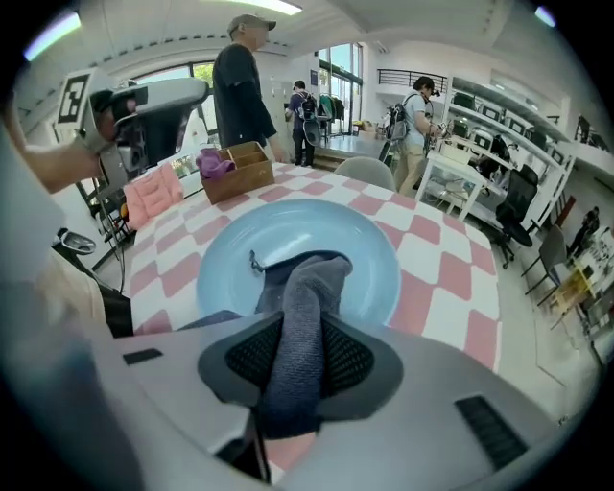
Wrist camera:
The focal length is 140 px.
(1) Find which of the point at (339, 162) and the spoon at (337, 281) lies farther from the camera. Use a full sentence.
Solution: I can't find the spoon in this picture.
(2) Find a plate. Give the pixel, then the depth in m.
Solution: (230, 259), 0.205 m
